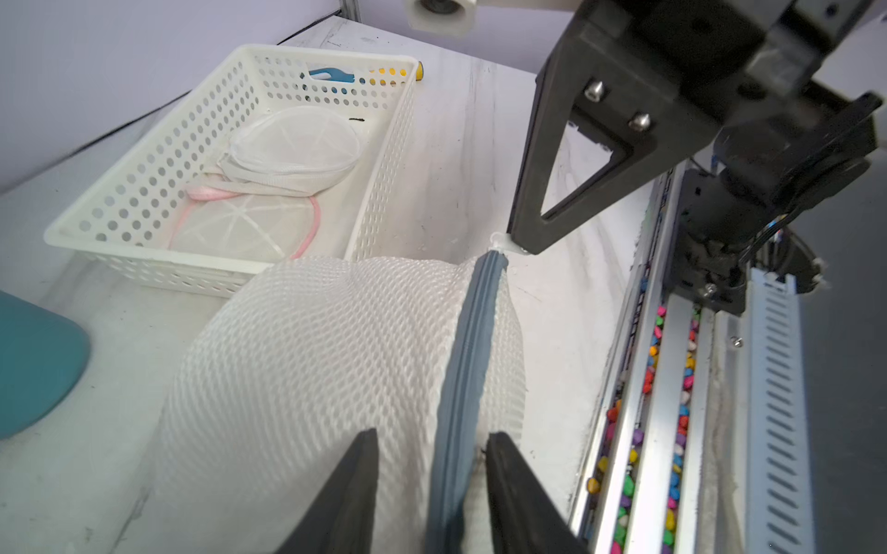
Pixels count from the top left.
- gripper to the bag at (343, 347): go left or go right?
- left
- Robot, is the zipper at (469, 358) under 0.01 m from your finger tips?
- no
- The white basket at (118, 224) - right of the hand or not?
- no
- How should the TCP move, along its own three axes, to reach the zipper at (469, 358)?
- 0.010 m to the right, then 0.021 m up, then 0.014 m forward
